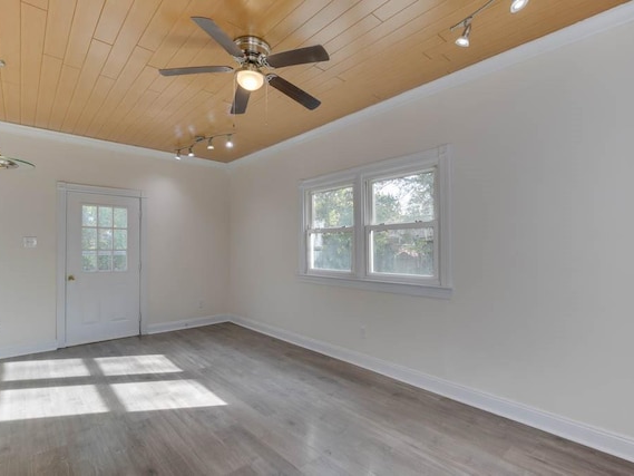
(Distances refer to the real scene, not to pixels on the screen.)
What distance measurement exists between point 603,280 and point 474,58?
6.08 feet

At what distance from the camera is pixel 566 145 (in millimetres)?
2389

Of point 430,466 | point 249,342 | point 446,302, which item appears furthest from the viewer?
point 249,342

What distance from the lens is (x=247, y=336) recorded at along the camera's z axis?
4.85 metres

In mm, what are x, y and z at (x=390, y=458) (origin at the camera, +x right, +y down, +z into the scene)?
(460, 1391, 2127)

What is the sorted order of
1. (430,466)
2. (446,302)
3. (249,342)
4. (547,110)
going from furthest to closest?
(249,342)
(446,302)
(547,110)
(430,466)

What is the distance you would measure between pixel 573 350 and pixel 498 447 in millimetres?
829

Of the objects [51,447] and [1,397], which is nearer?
[51,447]

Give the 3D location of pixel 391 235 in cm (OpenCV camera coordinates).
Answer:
(76, -2, 345)

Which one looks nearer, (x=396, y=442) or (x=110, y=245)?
(x=396, y=442)

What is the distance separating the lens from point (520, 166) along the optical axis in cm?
258

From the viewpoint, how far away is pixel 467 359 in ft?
9.33

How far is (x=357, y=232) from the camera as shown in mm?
3747

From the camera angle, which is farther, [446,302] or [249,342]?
[249,342]

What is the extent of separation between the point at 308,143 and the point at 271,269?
6.17 ft

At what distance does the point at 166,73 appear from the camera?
212cm

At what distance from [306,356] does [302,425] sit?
1507 mm

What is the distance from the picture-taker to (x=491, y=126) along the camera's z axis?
2.74 meters

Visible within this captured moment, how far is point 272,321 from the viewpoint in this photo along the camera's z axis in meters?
4.88

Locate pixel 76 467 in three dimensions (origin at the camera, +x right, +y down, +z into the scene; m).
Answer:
(-1.46, 1.39, 1.97)

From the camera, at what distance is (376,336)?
3523 mm

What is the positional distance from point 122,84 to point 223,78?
94cm

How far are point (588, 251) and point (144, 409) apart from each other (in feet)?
11.5
